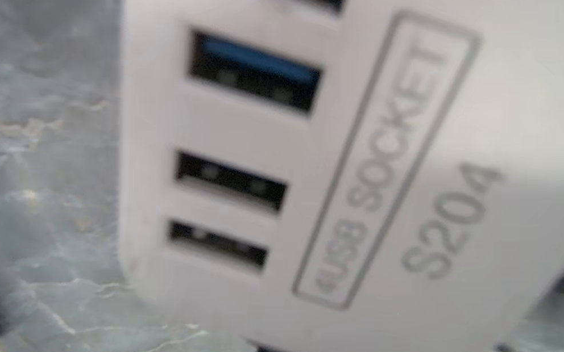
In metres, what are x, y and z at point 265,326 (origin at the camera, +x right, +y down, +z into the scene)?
(-0.002, 0.018, 0.053)

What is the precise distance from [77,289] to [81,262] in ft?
0.038

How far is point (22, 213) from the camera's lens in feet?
0.326

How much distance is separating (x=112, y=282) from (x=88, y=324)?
0.023 m

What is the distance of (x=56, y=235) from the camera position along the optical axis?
0.333 ft

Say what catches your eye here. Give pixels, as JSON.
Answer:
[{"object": "white power strip", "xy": [327, 102]}]

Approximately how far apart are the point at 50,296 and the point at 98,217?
0.130ft

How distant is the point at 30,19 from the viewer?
2.73 inches

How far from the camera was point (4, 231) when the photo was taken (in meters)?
0.104

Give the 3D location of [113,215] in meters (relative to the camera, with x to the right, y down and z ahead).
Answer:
(-0.041, 0.008, 0.094)

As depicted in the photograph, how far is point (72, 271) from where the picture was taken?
0.109 m

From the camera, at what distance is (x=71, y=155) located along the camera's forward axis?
0.086 meters

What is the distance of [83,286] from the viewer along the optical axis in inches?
4.41

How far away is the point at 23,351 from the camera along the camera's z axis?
0.451 feet

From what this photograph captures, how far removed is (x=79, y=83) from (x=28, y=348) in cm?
10.4
